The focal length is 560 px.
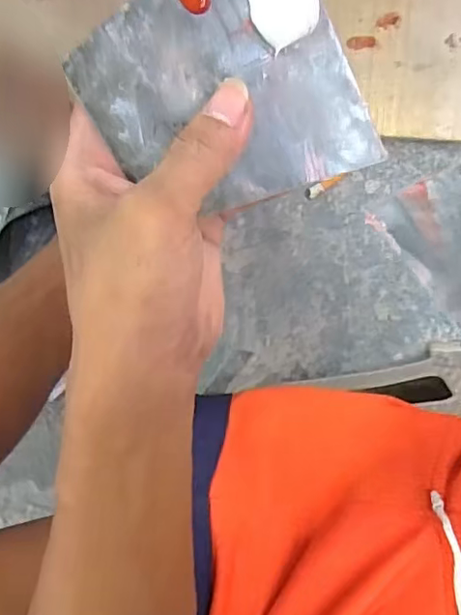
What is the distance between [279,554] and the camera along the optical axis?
0.365 m

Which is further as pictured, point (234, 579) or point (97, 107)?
point (234, 579)

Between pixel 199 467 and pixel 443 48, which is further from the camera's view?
pixel 443 48

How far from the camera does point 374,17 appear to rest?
485mm

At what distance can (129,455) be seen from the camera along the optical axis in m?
0.237

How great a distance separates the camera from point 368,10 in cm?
48.4

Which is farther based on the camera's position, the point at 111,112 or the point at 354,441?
the point at 354,441

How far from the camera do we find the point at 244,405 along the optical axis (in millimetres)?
492

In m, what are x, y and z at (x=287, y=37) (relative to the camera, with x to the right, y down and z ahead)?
(0.021, -0.102, 0.206)

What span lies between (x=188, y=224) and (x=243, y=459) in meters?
0.266

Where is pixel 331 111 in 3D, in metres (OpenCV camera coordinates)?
(0.040, -0.078, 0.219)

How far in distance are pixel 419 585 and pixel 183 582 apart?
142mm

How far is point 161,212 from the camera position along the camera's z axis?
189 millimetres

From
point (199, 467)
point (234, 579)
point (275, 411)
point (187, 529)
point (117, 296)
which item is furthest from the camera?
point (275, 411)

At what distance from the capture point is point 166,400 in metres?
0.239

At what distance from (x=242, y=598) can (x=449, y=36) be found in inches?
18.67

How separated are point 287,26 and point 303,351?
16.74 inches

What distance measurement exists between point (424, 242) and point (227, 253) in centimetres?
35.8

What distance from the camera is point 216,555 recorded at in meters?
0.352

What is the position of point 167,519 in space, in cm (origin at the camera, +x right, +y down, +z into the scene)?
(-2.7, 9.3, 25.4)

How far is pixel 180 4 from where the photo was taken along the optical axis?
0.203m

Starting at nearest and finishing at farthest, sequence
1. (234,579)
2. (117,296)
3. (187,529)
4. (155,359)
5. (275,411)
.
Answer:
1. (117,296)
2. (155,359)
3. (187,529)
4. (234,579)
5. (275,411)

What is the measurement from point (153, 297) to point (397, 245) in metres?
0.107
